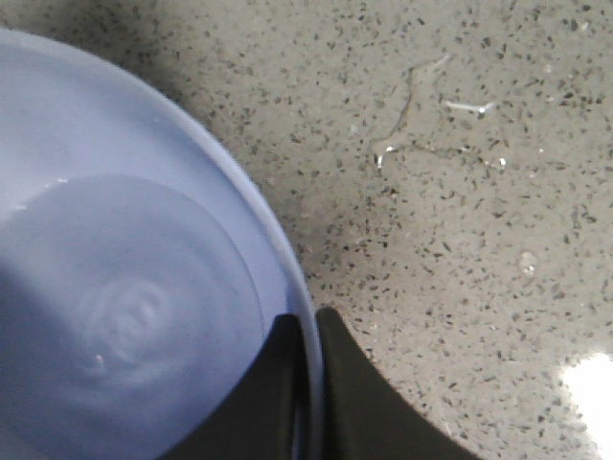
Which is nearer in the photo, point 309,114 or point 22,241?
point 22,241

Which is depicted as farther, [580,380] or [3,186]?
[580,380]

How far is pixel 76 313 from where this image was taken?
0.143m

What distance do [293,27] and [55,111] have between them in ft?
0.287

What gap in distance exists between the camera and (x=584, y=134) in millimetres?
157

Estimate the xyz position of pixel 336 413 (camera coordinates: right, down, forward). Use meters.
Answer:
(0.004, 0.030, 0.073)

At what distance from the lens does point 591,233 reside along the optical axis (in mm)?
156

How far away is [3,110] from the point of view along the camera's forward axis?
0.119m

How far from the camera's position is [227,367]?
14.1 centimetres

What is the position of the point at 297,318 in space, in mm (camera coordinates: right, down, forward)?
(-3, 22, 106)

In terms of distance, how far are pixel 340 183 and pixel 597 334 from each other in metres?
0.098

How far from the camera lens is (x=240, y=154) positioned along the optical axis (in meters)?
0.171

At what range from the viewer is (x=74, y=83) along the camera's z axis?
0.116m

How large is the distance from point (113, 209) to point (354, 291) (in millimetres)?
83

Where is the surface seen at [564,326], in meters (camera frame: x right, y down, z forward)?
(0.084, 0.035, 0.157)

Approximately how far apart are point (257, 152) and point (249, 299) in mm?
57

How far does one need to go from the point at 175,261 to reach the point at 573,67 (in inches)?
5.68

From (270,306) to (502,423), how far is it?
9.0cm

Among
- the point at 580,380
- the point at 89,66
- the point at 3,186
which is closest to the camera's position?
the point at 89,66

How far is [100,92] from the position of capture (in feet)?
0.386

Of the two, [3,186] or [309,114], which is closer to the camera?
[3,186]

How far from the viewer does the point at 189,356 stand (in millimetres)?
142

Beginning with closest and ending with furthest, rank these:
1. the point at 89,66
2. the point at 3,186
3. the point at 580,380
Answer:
1. the point at 89,66
2. the point at 3,186
3. the point at 580,380
